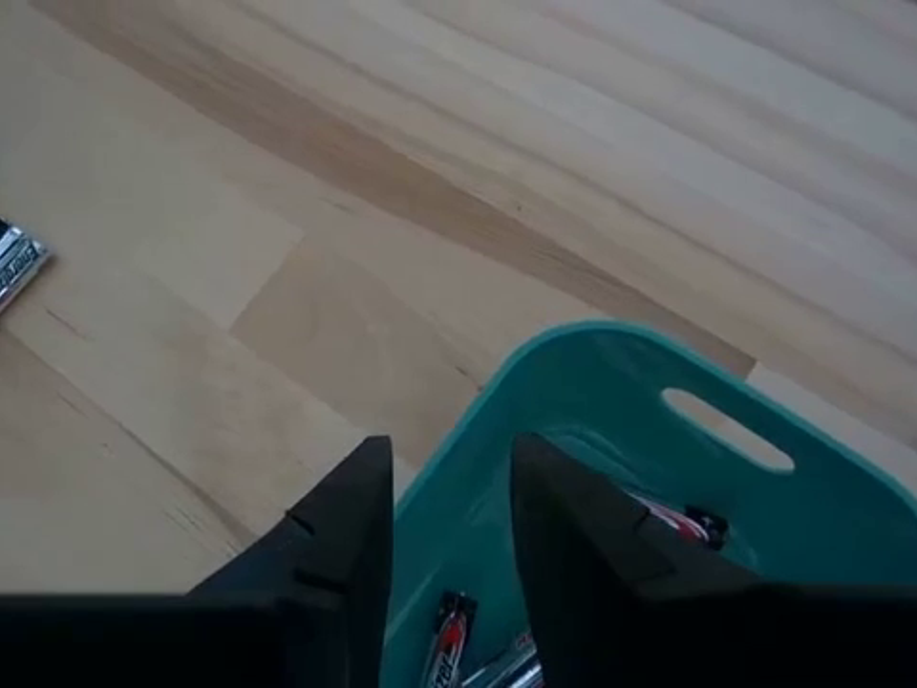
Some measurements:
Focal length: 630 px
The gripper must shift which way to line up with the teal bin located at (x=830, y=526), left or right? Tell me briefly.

Right, I think.

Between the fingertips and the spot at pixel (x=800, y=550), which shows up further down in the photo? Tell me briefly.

In the photo, the spot at pixel (x=800, y=550) appears further down.

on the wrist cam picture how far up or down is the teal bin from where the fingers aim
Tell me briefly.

Go 1.4 in down.

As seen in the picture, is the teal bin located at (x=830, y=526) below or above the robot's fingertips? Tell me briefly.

In the picture, the teal bin located at (x=830, y=526) is below the robot's fingertips.

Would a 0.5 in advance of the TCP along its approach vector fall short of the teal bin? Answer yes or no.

Yes

